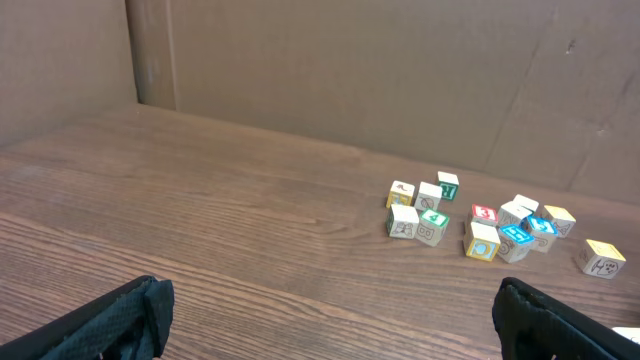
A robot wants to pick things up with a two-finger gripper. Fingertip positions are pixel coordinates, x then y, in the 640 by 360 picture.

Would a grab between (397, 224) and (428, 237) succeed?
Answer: No

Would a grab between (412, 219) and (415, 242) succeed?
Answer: Yes

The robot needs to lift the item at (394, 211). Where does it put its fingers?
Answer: [[379, 216], [448, 245]]

